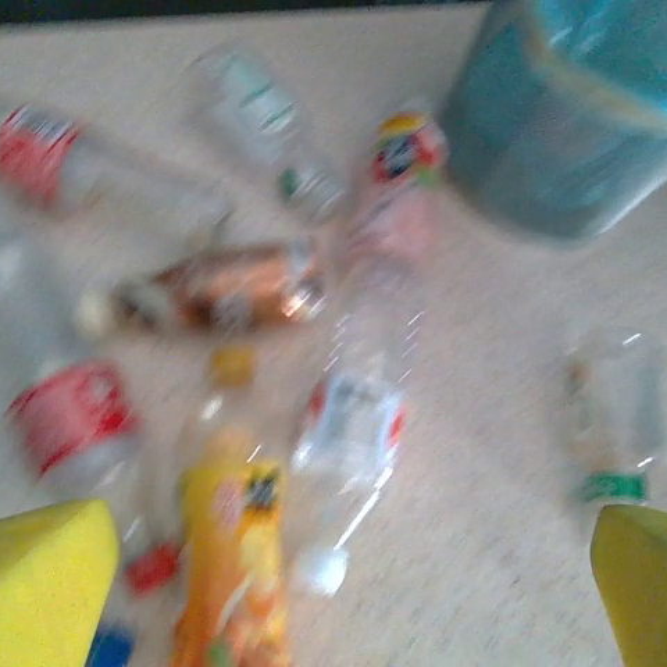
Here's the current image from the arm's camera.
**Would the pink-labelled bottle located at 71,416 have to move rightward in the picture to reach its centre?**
yes

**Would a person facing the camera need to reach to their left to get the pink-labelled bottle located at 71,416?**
no

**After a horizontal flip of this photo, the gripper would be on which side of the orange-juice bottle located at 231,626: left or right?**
left

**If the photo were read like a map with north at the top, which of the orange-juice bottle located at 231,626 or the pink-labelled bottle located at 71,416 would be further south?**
the orange-juice bottle

